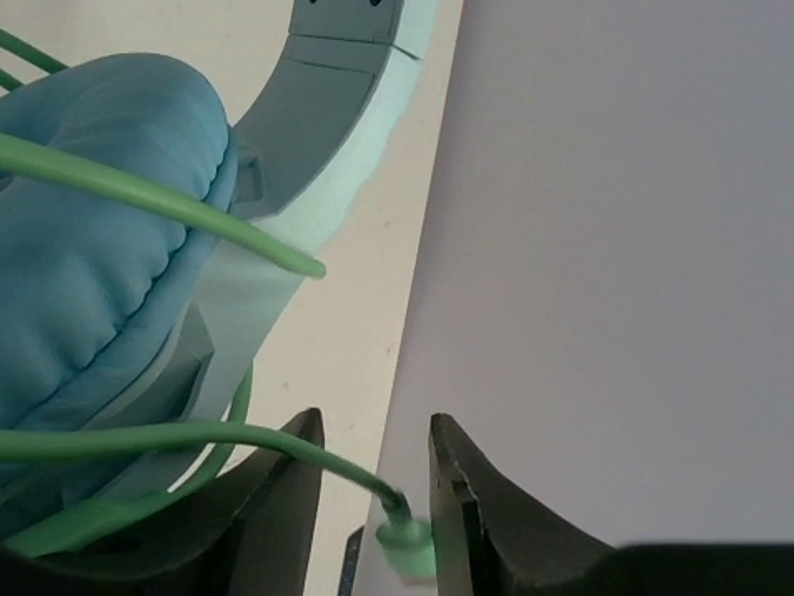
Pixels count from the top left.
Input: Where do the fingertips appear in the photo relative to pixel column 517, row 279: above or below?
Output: below
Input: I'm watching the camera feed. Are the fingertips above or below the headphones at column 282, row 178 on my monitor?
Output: below
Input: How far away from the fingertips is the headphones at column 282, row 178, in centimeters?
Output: 6
